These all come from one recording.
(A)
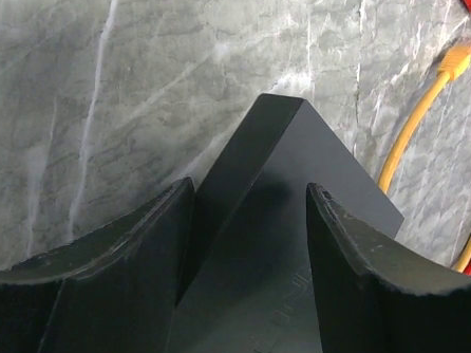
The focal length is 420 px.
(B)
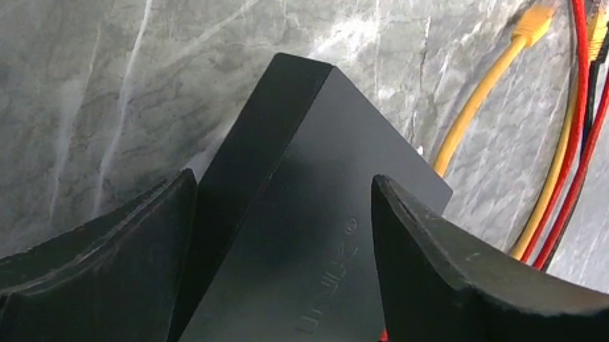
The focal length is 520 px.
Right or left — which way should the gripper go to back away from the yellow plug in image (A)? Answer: left
